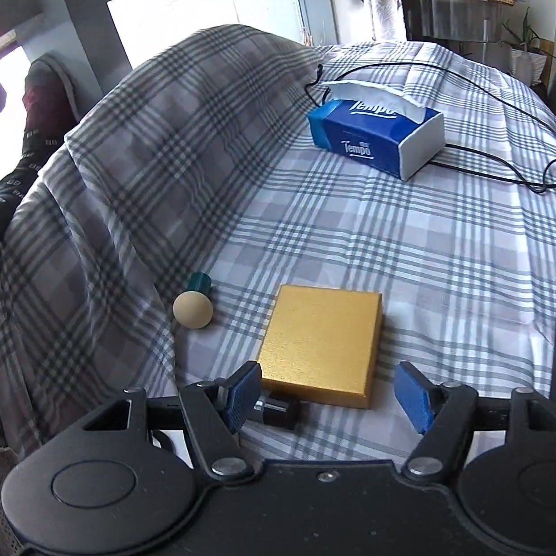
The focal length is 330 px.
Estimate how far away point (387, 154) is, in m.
0.360
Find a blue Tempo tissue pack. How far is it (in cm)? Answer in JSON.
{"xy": [377, 133], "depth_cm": 35.2}
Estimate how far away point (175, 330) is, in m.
0.302
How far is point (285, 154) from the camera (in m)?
0.455
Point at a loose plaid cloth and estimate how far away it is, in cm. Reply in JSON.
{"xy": [138, 178], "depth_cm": 28.0}
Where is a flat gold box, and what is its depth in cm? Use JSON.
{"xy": [325, 343], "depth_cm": 23.9}
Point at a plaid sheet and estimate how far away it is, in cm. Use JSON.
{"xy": [437, 249], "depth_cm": 31.5}
